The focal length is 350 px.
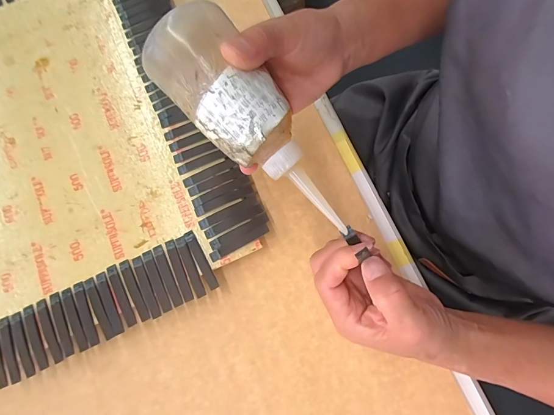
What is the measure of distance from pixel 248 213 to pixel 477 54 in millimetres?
223

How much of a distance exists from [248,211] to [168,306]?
113 millimetres

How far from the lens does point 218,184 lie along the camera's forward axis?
344 millimetres

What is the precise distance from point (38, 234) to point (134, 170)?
111 mm

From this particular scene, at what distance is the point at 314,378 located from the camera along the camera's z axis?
1.039 ft

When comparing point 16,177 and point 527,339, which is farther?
point 16,177

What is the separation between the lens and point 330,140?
0.361 m

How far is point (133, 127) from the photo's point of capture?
1.193ft

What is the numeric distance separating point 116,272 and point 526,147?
0.340m

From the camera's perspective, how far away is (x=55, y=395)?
1.073 feet

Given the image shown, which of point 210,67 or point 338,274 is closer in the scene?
point 210,67

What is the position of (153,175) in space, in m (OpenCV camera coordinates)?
(-0.124, -0.032, 0.351)

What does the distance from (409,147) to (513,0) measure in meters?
0.237

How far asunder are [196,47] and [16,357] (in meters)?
0.314

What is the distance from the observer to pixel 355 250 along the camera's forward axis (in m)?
0.239

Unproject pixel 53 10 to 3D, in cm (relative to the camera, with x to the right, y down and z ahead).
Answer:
(-25.9, -22.9, 40.5)

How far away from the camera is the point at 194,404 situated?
0.318 metres

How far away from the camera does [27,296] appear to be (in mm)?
329

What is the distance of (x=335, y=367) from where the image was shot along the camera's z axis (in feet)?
1.042

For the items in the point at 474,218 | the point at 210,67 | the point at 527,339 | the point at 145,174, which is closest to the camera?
the point at 210,67

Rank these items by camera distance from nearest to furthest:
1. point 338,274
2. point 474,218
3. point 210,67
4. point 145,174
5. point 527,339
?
point 210,67
point 338,274
point 527,339
point 474,218
point 145,174

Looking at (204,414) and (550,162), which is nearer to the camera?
(550,162)

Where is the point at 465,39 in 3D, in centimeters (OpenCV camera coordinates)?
(14.1, -12.5, 26.1)
